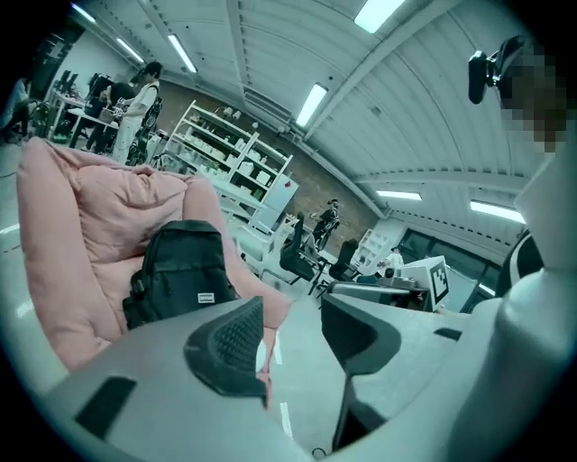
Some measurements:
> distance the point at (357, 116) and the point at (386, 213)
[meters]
3.72
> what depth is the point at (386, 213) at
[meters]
4.40
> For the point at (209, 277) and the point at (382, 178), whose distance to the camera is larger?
point at (382, 178)
